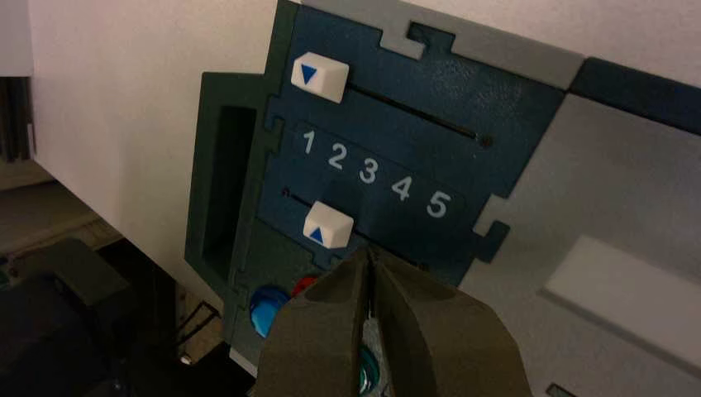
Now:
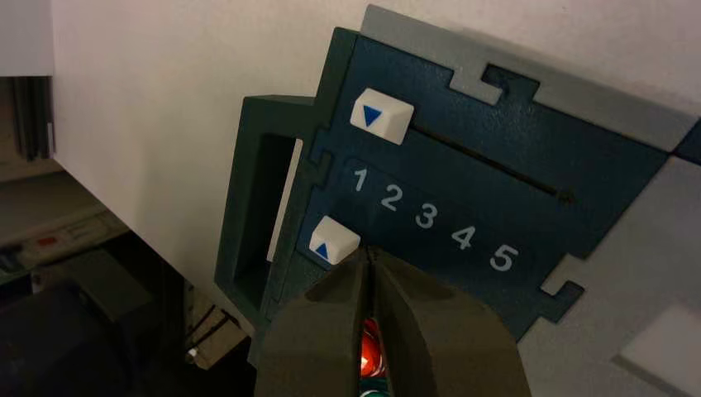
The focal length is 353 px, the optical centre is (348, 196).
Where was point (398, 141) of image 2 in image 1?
[338, 100]
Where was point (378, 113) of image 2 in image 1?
[313, 71]
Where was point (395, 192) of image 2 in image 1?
[340, 150]
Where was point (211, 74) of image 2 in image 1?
[184, 65]
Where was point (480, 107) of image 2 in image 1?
[407, 63]
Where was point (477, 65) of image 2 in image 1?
[402, 24]
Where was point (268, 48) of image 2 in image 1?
[236, 37]
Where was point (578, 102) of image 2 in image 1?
[488, 51]
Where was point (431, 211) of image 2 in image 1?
[373, 166]
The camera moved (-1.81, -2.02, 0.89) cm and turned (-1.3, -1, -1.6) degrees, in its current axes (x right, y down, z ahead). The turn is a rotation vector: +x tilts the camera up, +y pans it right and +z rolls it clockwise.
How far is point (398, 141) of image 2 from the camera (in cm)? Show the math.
Match in image 1: (338, 100)
Lens distortion: small
Corrected for the turn = (338, 100) rotated by (1.3, 1, 1.6) degrees = (347, 91)
Shift in x = 347 - 398 = -51 px
Pixels from centre = 347 - 348 = -1 px
Depth = (focal length * move right - pixels from centre * move ahead) / shift = (353 * (-1.81) - (-1) * 0.89) / (-51) = (-638.93 - (-0.89)) / (-51) = -638.04 / (-51) = 12.5 cm
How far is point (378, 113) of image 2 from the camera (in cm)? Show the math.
Match in image 1: (313, 71)
Lens distortion: small
Corrected for the turn = (313, 71) rotated by (1.3, 1, 1.6) degrees = (323, 61)
Shift in x = 323 - 378 = -55 px
Pixels from centre = 323 - 348 = -25 px
Depth = (focal length * move right - pixels from centre * move ahead) / shift = (353 * (-1.81) - (-25) * 0.89) / (-55) = (-638.93 - (-22.25)) / (-55) = -616.68 / (-55) = 11.2 cm
